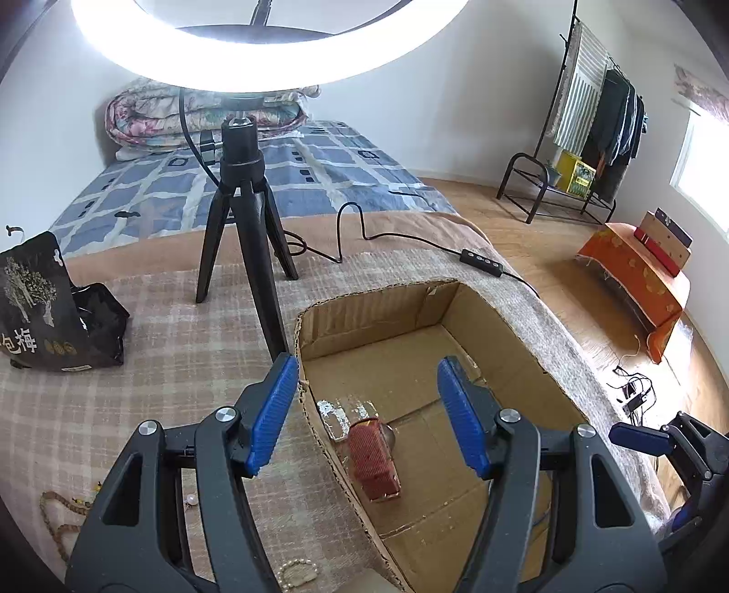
From the viewpoint of this photo, the point at (583, 145) is 136 cm away.
From the viewpoint of this photo, the point at (169, 371) is 20 cm away.
From the viewpoint of this photo, the point at (511, 184) is 186 cm away.
From the viewpoint of this photo, the point at (243, 59) is 10 cm away.
From the viewpoint of this photo, the point at (307, 312) is 20 cm away.
From the viewpoint of this photo, the point at (341, 340) is 24 cm away.
